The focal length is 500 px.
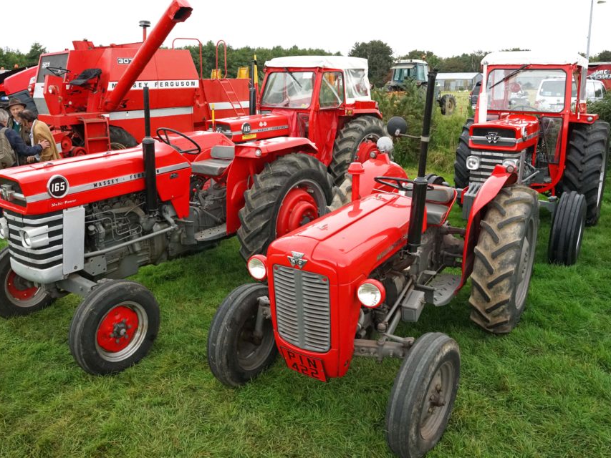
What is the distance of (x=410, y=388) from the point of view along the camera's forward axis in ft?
8.00

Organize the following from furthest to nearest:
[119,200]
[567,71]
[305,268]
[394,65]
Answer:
[394,65]
[567,71]
[119,200]
[305,268]

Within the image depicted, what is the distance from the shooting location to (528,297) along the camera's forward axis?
4.37 meters

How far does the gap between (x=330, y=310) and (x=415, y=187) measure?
814mm

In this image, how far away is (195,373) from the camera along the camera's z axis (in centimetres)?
346

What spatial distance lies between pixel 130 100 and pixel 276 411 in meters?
6.55

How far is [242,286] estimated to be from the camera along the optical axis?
3.18 m

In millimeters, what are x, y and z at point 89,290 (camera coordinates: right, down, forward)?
(-1550, 445, 3588)

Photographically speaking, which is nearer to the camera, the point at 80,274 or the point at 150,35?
the point at 80,274

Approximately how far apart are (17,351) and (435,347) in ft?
10.3

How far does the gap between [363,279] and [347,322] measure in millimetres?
250

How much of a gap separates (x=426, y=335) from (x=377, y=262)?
485mm

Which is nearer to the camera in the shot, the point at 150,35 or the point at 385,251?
the point at 385,251

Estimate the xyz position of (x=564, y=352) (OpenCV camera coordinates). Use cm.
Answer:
(185, 88, 359)

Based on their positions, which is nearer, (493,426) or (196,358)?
(493,426)

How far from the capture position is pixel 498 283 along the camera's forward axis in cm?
341

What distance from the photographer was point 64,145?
293 inches

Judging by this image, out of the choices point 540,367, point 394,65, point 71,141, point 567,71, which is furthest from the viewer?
point 394,65

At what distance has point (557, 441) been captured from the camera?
2.77 meters

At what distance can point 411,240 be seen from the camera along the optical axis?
2832 mm

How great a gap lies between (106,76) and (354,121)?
398cm

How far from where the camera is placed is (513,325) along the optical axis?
3715 mm

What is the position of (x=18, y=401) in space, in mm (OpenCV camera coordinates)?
(-1849, 1109, 3209)
